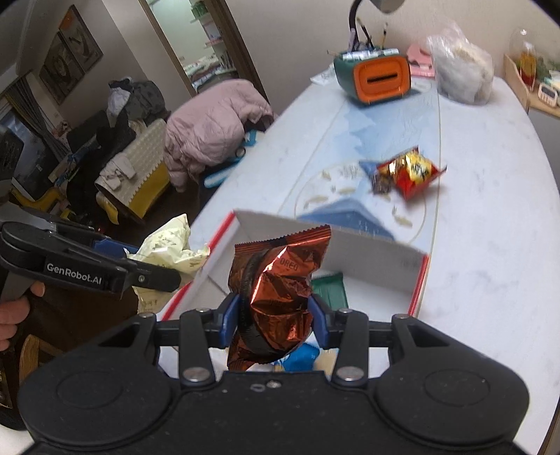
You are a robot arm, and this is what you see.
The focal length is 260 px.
[INFO] distance camera to the spot at (217, 26): 210.8 cm
[INFO] range offset the spot at (174, 152) behind the spot at (446, 206): 82.3 cm
[INFO] closer to viewer the spot at (162, 327) vs the spot at (331, 289): the spot at (162, 327)
